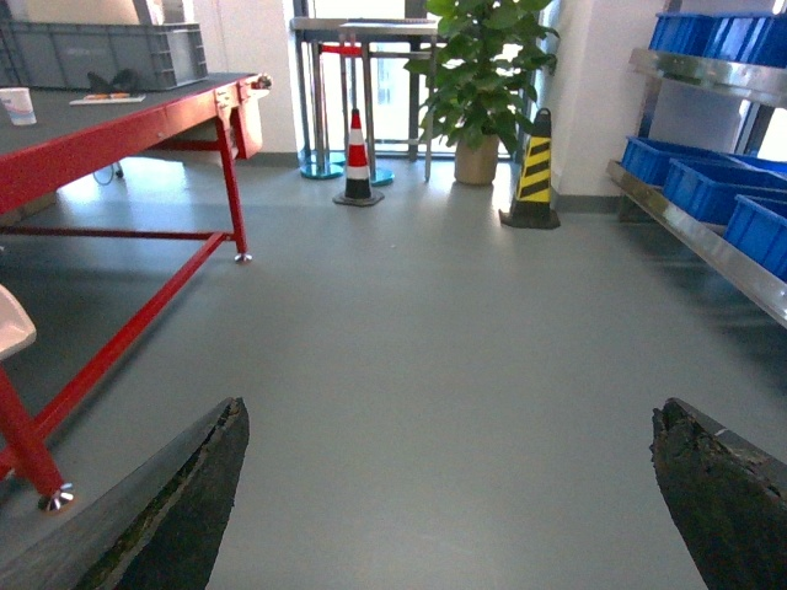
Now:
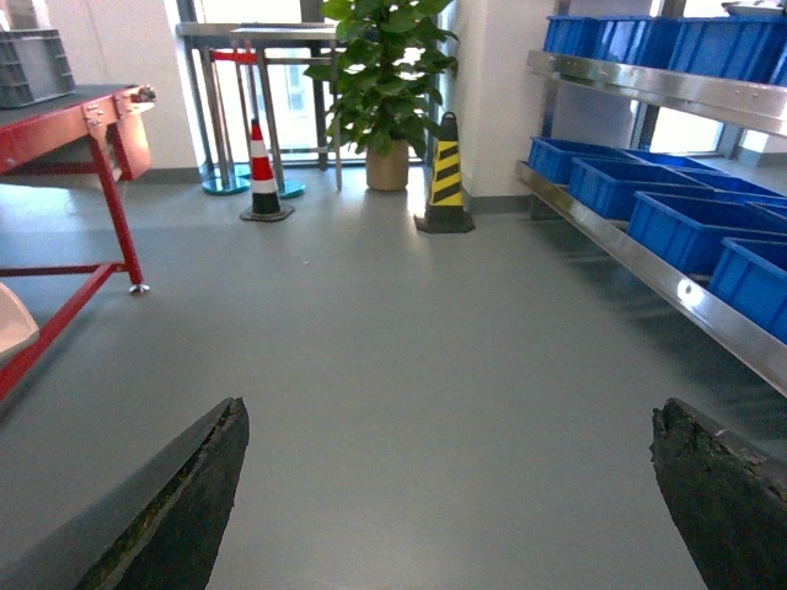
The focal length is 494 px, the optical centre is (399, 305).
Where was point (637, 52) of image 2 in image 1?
[753, 50]
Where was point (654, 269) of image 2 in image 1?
[750, 275]
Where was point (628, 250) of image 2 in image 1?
[724, 254]
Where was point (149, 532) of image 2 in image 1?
on the gripper
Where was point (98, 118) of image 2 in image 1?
[226, 102]
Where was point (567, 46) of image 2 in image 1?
[675, 43]
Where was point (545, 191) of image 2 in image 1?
[637, 191]
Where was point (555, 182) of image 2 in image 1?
[648, 183]
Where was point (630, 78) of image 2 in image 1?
[742, 77]
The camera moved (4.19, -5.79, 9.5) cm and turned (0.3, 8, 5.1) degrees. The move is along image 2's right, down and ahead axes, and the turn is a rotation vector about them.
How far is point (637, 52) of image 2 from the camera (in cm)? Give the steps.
In image 1: (753, 50)
Lens distortion: small
With the camera's turn undone = (753, 50) rotated by (-0.3, -8, -5.1) degrees = (636, 48)
Parallax in y = 48 - 52 = -4 px, too small to triangulate
Depth by eye: about 167.7 cm
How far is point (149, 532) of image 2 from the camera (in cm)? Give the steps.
In image 1: it moves with the camera, so can't triangulate
Depth by eye: about 6.8 cm
